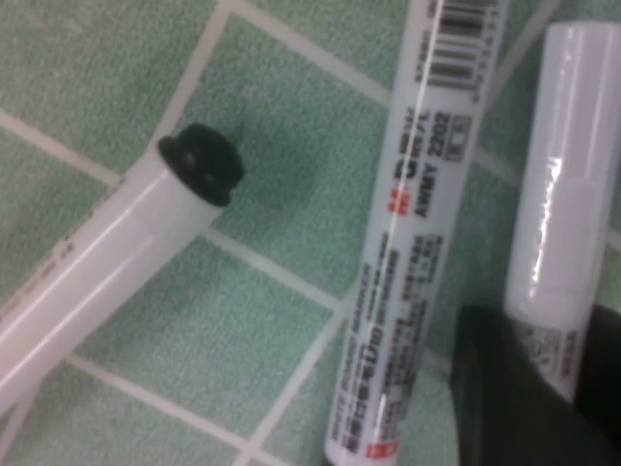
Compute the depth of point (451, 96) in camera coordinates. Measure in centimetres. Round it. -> 10 centimetres
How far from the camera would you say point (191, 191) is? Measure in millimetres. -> 100 millimetres
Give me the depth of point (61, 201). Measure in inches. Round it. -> 5 inches
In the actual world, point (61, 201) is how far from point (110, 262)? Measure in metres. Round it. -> 0.02 metres
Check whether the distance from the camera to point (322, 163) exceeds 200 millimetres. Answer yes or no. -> no
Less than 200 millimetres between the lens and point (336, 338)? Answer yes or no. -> yes
